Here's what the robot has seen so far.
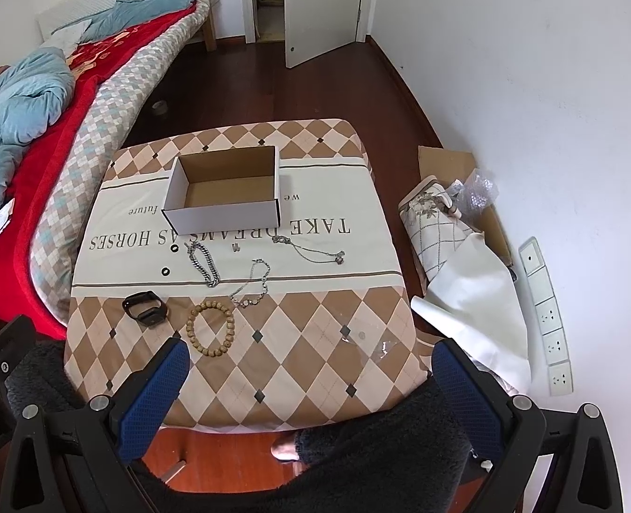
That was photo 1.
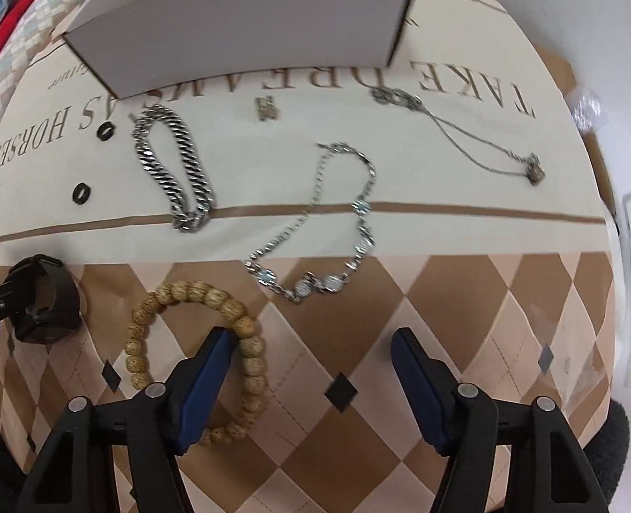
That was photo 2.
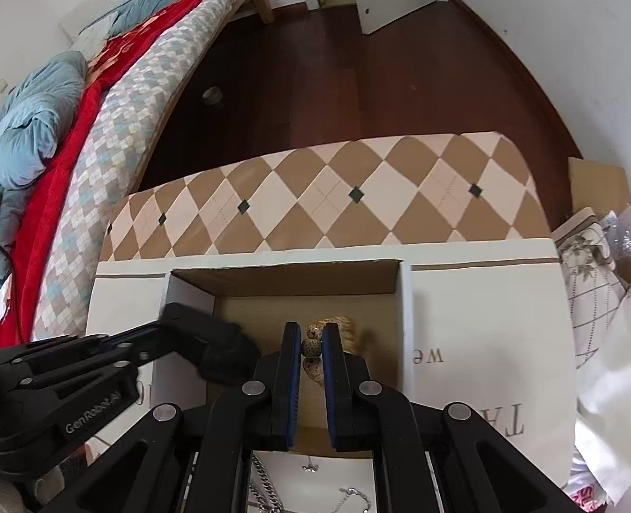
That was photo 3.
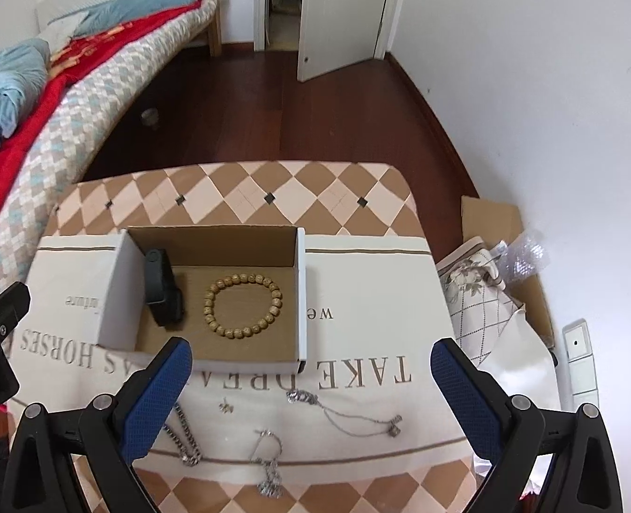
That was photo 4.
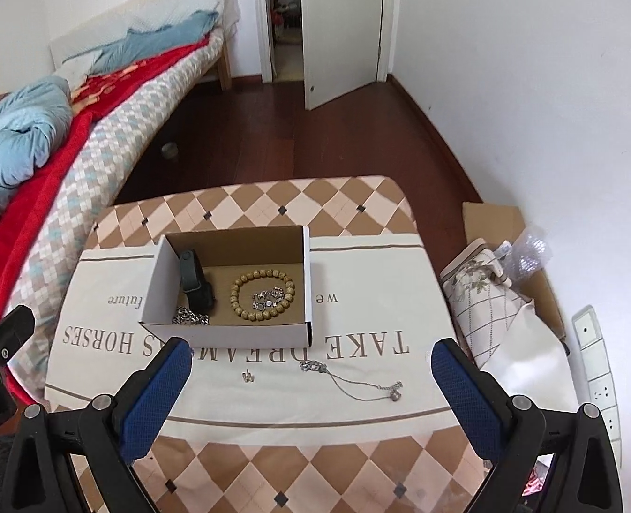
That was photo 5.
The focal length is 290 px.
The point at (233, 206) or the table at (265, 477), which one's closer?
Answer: the table at (265, 477)
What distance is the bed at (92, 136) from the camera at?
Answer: 58.4 cm
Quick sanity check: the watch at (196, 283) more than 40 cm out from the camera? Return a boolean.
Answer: false
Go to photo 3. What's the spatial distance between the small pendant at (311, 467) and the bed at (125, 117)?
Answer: 69.6 cm
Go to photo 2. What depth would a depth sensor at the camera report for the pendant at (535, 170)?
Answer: 13.4 cm
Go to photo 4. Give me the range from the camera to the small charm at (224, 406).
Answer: 23.5 cm
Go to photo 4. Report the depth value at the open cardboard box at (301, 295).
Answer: 22.5 cm
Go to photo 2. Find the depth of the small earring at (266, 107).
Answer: 13.7 cm
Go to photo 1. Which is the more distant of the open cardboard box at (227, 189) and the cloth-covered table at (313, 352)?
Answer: the open cardboard box
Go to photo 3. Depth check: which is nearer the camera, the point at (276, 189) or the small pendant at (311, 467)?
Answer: the small pendant at (311, 467)
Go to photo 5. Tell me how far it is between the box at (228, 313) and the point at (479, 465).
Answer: 35.4 cm
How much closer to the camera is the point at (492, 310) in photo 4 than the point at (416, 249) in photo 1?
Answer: 23.4 cm
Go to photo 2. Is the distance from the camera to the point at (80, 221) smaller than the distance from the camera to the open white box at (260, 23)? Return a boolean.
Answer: false
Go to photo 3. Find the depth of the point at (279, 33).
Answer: 131.5 cm
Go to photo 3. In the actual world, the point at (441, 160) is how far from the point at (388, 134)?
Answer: 65.8 cm
